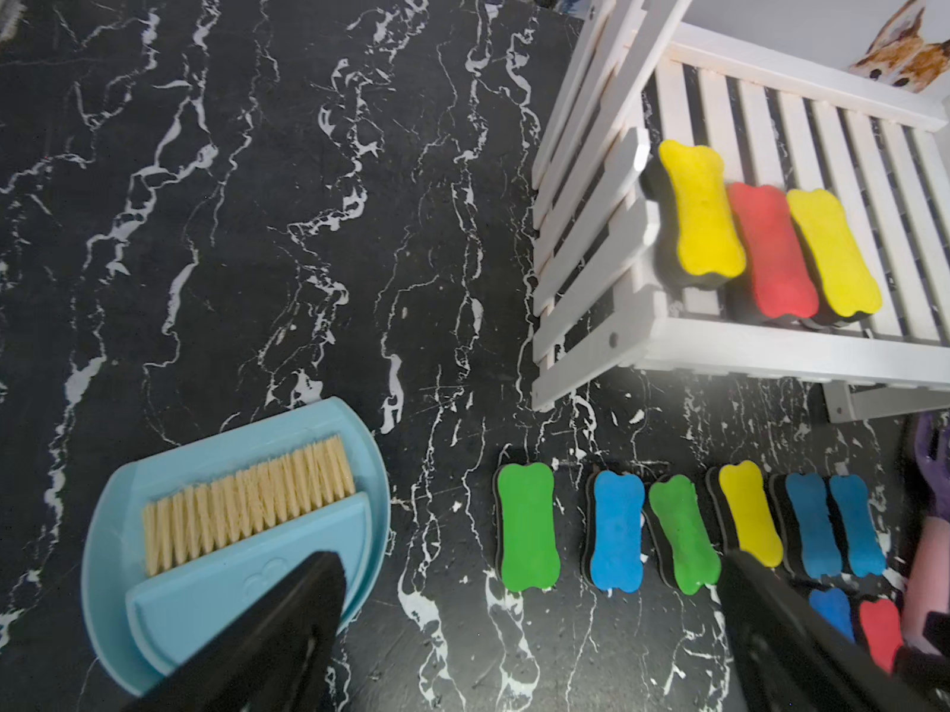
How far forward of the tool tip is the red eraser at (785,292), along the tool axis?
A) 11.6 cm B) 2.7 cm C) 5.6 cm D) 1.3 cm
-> A)
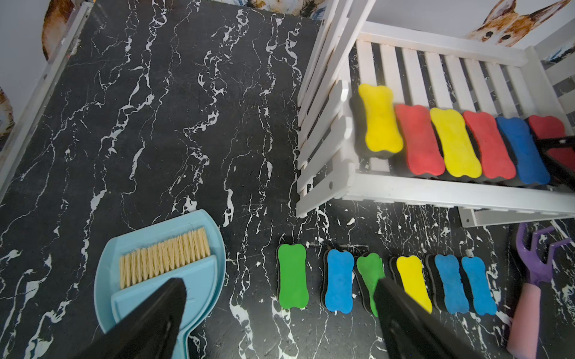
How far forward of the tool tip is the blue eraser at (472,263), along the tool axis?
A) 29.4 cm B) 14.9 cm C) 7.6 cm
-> B)
